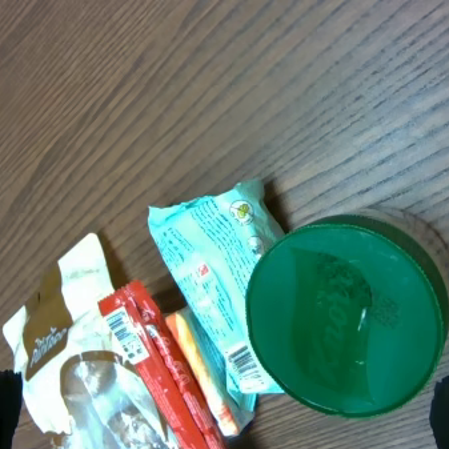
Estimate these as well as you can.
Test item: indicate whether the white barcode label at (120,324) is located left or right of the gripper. left
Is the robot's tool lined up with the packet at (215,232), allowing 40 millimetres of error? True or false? true
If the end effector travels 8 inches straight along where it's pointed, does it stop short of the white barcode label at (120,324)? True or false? false
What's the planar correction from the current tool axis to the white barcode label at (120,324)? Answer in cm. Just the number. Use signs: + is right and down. (-6.2, 7.7)
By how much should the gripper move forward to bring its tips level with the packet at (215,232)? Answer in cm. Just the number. 13.3
